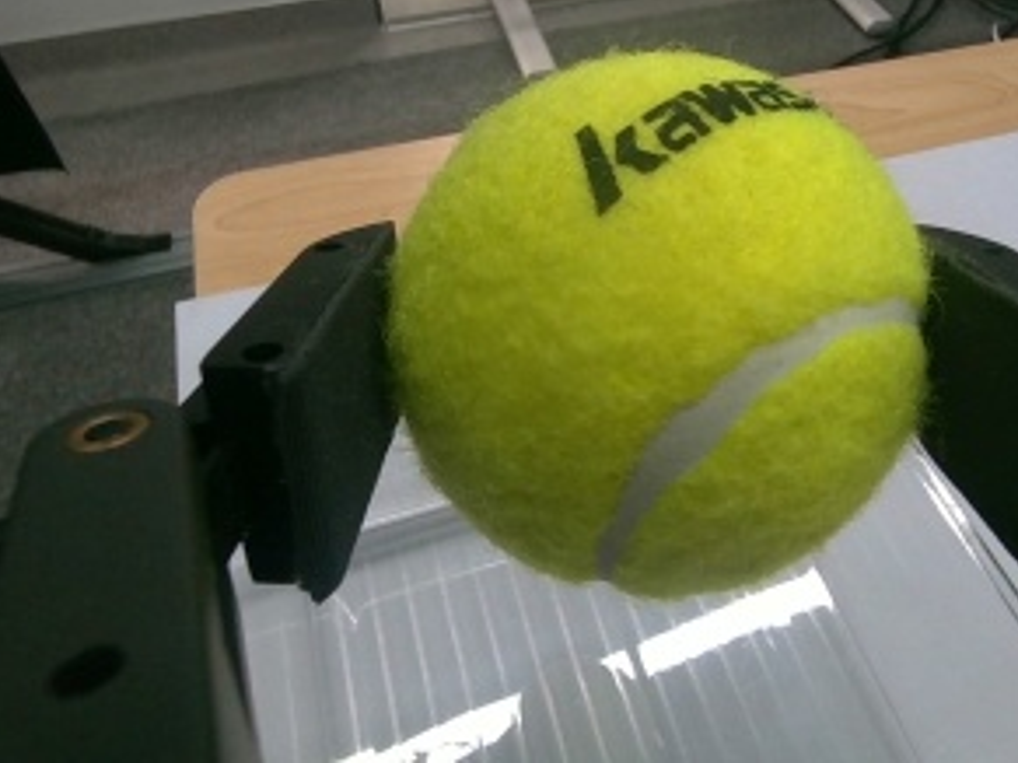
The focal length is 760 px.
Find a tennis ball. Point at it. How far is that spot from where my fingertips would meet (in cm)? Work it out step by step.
Where the fingertips would meet: pixel (634, 310), depth ~ 10.8 cm
Tennis ball: pixel (659, 264), depth ~ 6.2 cm
Forward = object depth - fingertip depth = 6.2 - 10.8 = -4.6 cm
Right of the fingertips ~ 0.0 cm
Down from the fingertips ~ -0.2 cm
Straight-line distance = sqrt(forward**2 + right**2 + down**2) = sqrt((-4.6)**2 + 0.0**2 + (-0.2)**2) = 4.6 cm
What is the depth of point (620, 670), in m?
0.21
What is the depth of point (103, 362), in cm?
106.5
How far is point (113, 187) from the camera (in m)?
1.28
